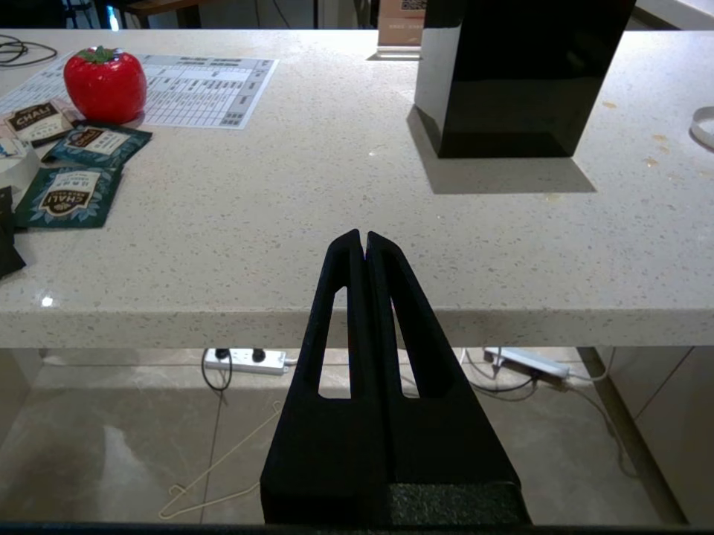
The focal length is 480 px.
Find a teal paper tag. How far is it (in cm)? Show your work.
Pixel: (68, 198)
Endpoints: (23, 197), (113, 197)
Apparent size = 113 − 23 = 90 px
Real size ≈ 7.5 cm
Distance = focal length × real size / apparent size = 480 × 7.5 / 90 = 40.0 cm
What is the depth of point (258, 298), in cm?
32.3
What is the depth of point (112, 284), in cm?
33.3
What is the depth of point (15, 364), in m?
1.21
